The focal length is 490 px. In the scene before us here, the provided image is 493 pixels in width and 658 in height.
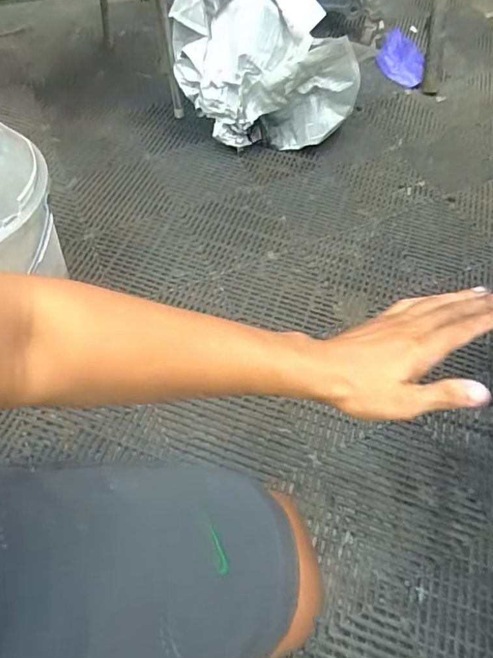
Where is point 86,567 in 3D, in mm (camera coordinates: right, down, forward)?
(-120, 175, 400)

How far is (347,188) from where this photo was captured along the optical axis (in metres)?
1.15

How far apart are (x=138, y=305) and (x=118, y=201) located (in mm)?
785

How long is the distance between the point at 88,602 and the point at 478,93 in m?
1.55

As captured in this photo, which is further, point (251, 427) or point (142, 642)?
point (251, 427)

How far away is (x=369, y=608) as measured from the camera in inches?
28.56

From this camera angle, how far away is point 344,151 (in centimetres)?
121.3

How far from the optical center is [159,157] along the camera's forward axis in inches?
45.51

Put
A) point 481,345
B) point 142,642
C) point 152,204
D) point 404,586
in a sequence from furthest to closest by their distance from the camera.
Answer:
point 152,204, point 481,345, point 404,586, point 142,642

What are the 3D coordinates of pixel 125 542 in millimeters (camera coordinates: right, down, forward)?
(-94, 162, 411)

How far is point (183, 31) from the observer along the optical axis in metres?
1.11

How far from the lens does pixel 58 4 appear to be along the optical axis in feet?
4.75

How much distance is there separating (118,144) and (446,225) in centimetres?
81.6

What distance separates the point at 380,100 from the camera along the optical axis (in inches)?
52.66

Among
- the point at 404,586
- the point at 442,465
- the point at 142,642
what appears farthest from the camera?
the point at 442,465

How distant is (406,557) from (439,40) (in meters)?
1.22

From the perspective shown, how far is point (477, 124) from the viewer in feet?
4.25

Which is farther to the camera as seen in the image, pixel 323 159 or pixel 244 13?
pixel 323 159

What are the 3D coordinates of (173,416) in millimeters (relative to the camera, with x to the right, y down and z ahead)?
(-121, 137, 847)

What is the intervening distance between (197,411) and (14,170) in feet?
1.67

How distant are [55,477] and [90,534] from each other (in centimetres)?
6.0

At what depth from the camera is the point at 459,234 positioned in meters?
1.08
